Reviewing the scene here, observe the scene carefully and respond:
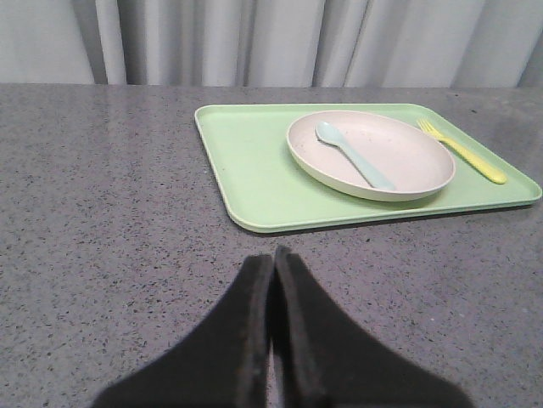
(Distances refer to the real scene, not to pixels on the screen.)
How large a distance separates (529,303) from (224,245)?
264 millimetres

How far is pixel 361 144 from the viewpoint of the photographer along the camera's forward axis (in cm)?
54.9

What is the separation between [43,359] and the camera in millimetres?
261

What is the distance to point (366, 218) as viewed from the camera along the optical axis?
40.4cm

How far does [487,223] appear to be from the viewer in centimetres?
44.5

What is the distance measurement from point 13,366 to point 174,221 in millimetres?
165

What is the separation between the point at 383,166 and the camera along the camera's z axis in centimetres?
50.7

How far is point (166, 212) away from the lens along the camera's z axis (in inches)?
15.55

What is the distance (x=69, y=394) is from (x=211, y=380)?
0.23 metres

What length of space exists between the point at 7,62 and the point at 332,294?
54.0cm

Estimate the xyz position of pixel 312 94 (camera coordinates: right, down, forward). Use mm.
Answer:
(68, -152, 702)

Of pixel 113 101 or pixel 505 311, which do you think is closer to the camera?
pixel 505 311

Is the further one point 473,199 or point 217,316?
point 473,199

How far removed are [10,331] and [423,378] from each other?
0.964 ft

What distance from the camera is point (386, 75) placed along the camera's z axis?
2.591ft

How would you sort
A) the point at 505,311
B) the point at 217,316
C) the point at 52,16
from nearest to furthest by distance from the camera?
1. the point at 217,316
2. the point at 505,311
3. the point at 52,16

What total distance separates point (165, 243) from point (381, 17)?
1.804 ft

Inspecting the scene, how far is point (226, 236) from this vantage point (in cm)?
37.6

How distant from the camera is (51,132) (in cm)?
49.1

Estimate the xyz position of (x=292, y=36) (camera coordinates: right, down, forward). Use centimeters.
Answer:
(3.3, -24.2, 67.9)

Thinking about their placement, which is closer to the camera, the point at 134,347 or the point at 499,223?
the point at 134,347

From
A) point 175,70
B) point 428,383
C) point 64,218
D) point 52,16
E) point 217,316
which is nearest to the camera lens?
point 428,383

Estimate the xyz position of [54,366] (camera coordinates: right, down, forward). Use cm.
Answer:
(-13.4, 11.2, 25.8)
